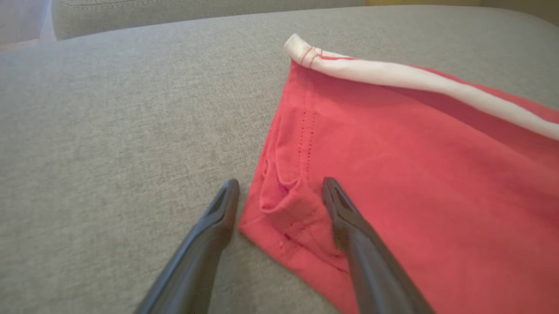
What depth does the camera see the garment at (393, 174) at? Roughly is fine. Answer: roughly 101 mm
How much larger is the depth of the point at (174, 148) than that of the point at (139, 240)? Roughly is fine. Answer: roughly 23 mm
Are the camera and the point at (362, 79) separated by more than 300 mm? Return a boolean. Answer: false
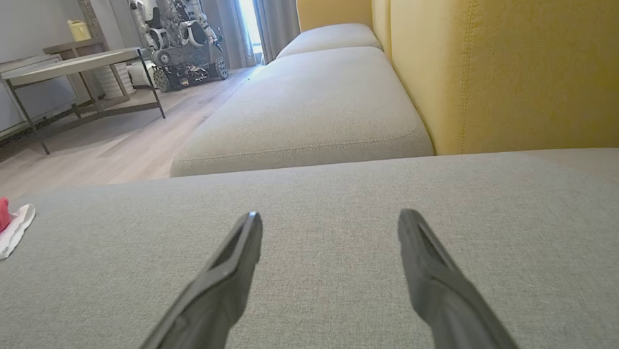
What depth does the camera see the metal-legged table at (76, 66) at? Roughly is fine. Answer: roughly 1956 mm
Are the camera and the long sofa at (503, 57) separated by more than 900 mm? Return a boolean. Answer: false
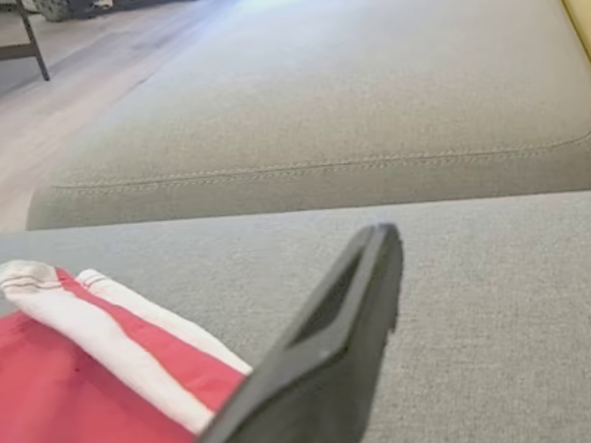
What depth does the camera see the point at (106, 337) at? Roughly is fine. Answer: roughly 338 mm
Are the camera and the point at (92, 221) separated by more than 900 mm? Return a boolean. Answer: false
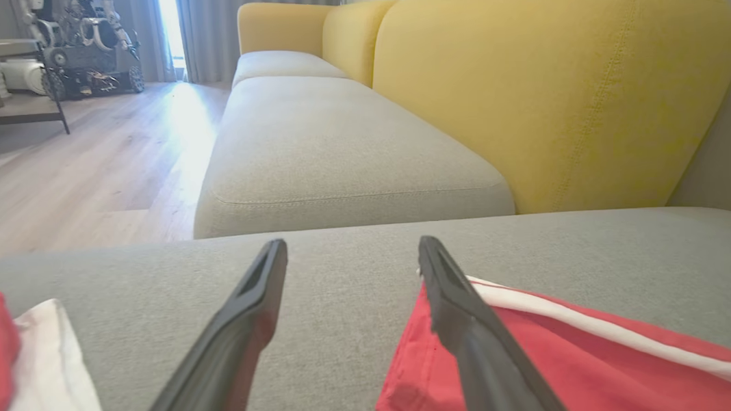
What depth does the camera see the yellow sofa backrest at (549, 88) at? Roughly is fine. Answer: roughly 590 mm
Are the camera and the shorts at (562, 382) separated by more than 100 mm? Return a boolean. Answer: true
